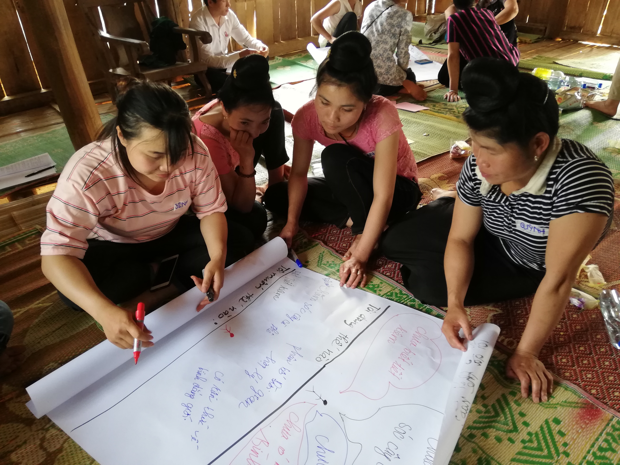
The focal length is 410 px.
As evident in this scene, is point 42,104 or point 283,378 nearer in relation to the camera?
point 283,378

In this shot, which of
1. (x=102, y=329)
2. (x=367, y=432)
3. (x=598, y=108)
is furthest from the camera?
(x=598, y=108)

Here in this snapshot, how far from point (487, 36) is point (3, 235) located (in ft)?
8.99

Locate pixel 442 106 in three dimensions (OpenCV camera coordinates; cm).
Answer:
(87, -83, 269)

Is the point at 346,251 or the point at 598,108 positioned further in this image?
the point at 598,108

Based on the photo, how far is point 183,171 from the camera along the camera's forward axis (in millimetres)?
1025

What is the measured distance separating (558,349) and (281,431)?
2.30 ft

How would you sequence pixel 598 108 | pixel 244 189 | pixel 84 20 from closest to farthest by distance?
pixel 244 189
pixel 598 108
pixel 84 20

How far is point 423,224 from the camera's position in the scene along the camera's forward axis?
1194 millimetres

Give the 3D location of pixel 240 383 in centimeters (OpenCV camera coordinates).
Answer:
(-15, 32, 87)

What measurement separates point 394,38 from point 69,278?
250cm

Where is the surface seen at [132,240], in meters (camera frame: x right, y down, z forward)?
(-0.49, 0.02, 1.13)

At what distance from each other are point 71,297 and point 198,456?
16.5 inches

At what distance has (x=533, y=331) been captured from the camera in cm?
89

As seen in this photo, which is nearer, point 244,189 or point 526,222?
point 526,222

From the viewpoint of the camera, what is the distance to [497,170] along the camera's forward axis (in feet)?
2.61

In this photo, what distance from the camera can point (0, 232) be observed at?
1490mm

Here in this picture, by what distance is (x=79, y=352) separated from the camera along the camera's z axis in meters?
1.05

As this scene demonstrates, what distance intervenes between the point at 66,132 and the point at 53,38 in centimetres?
104

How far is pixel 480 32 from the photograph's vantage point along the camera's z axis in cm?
254

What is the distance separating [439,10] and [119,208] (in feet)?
18.1

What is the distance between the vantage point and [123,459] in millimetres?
745

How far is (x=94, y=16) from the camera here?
106 inches
